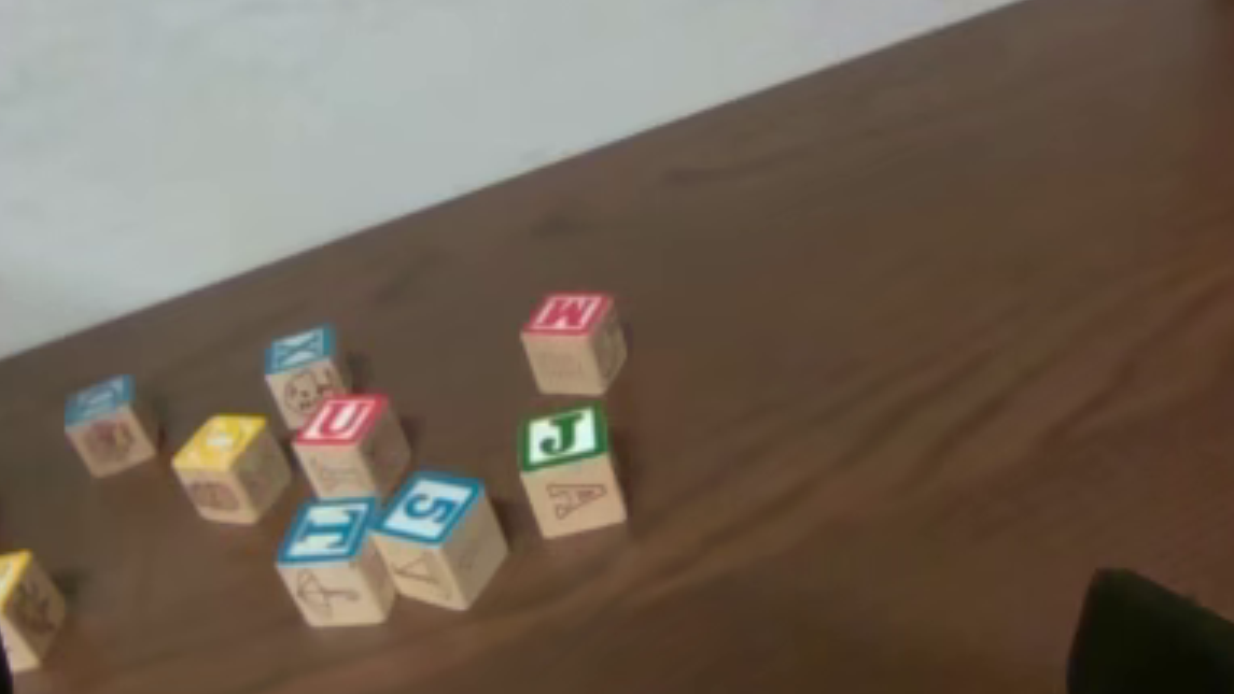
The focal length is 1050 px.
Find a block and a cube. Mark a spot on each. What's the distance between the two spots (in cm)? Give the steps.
Block: at (440, 537), depth ≈ 32.7 cm
Cube: at (570, 459), depth ≈ 34.3 cm
Difference across the image ≈ 4.6 cm
Depth difference = 34.3 − 32.7 = 1.6 cm
Total distance = √(difference across the image² + depth difference²) = √(4.6² + 1.6²) = 4.9 cm
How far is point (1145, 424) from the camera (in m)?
0.324
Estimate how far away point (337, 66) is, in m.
0.580
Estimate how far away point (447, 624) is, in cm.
33.7
